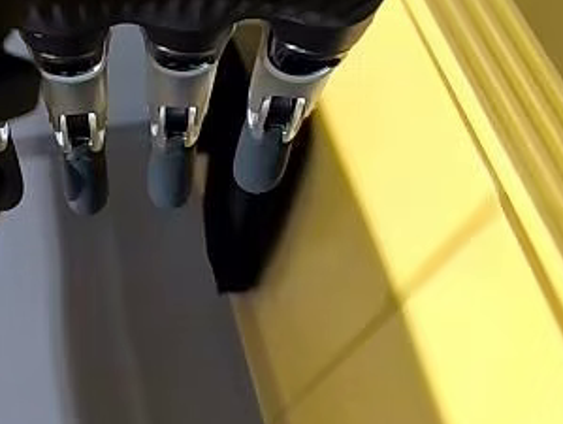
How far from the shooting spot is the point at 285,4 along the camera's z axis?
0.086 m

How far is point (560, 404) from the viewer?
179 millimetres

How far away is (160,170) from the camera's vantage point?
0.176 metres

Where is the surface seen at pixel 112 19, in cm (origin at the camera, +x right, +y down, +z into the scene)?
(-2.2, -2.5, 7.9)

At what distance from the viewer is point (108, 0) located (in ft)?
0.246

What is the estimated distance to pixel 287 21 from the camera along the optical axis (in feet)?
0.308

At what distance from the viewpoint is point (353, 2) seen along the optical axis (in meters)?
0.090

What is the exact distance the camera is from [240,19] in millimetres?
86

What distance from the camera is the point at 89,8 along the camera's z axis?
0.244ft

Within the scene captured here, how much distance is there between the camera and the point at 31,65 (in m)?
0.055
